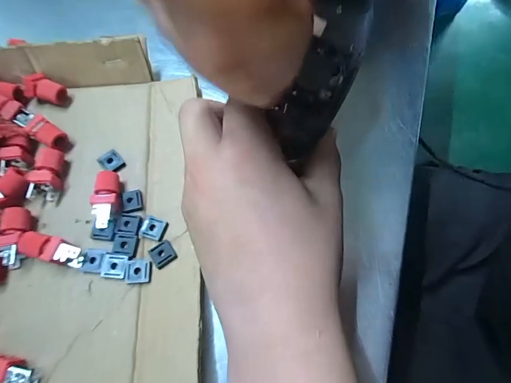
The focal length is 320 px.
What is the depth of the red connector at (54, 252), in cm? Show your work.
Endpoints: (17, 242), (83, 257)
Physical size ≈ 3.9 cm
Apparent size = √((83 - 17)² + (257 - 242)²) = 68 px
Depth = focal length × physical size / apparent size = 320 × 3.9 / 68 = 18.4 cm
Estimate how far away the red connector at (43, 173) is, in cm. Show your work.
Endpoints: (47, 146), (47, 201)
Physical size ≈ 3.4 cm
Apparent size = 201 - 146 = 55 px
Depth = focal length × physical size / apparent size = 320 × 3.4 / 55 = 19.8 cm
